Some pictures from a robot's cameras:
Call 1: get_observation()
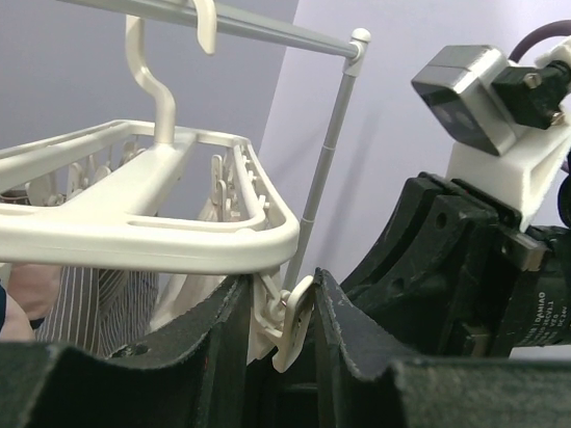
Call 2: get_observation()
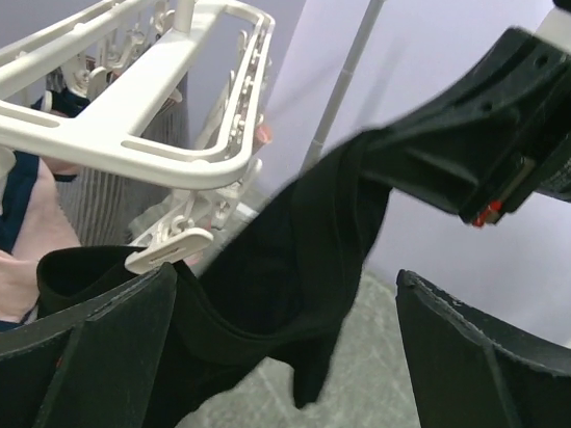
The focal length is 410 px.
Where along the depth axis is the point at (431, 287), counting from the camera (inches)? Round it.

5 inches.

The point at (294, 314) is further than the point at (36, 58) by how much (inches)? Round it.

2 inches.

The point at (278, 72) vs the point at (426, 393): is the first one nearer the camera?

No.

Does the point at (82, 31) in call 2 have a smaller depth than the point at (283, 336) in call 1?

No.

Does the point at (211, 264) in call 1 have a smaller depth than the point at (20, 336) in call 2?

No.

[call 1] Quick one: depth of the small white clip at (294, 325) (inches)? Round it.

6 inches.

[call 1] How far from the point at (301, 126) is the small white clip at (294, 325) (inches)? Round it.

31 inches.

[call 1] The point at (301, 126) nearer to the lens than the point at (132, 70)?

No.

